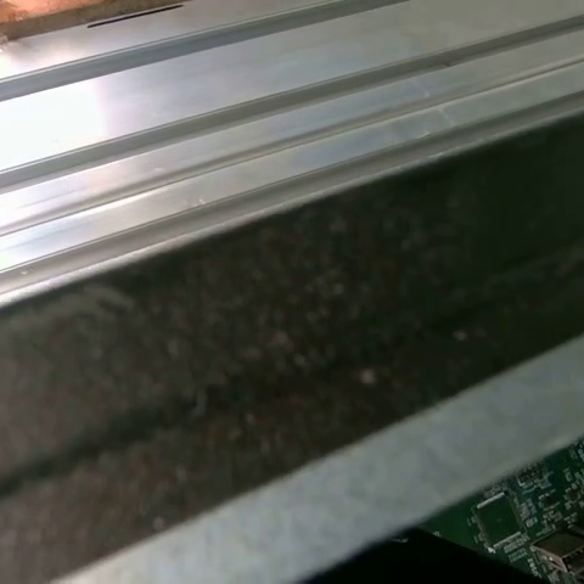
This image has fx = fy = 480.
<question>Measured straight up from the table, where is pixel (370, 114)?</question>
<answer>around 0 mm</answer>
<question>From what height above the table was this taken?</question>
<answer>around 204 mm</answer>
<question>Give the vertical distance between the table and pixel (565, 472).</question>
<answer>around 34 mm</answer>
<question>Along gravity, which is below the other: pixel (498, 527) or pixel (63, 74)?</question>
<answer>pixel (63, 74)</answer>
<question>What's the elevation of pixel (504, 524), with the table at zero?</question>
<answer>around 35 mm</answer>
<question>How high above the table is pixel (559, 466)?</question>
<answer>around 34 mm</answer>
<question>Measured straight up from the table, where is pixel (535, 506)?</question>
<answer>around 34 mm</answer>
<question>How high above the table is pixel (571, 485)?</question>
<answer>around 34 mm</answer>
